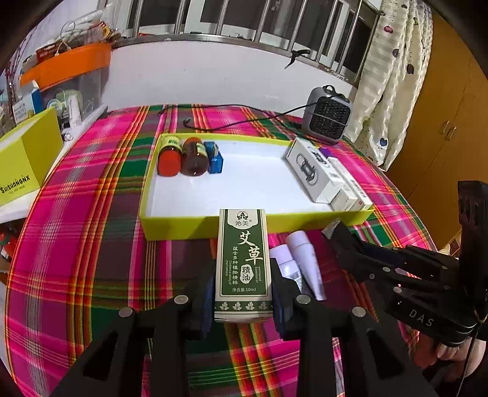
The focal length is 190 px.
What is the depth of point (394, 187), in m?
0.371
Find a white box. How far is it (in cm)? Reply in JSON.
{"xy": [319, 178], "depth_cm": 22.4}
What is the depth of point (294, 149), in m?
0.274
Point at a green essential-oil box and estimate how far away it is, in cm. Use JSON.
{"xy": [243, 274], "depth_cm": 9.7}
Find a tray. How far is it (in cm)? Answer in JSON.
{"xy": [180, 207], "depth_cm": 19.1}
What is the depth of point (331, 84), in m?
0.625
